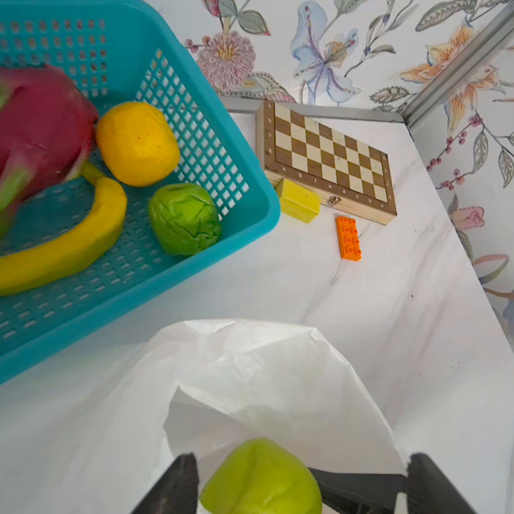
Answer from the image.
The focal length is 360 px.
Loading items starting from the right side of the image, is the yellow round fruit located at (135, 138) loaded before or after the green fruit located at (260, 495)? after
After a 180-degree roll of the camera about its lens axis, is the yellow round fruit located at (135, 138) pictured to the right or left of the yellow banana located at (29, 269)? left
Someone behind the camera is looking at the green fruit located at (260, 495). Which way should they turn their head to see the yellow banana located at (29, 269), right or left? left
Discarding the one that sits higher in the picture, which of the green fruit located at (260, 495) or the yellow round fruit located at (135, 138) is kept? the green fruit
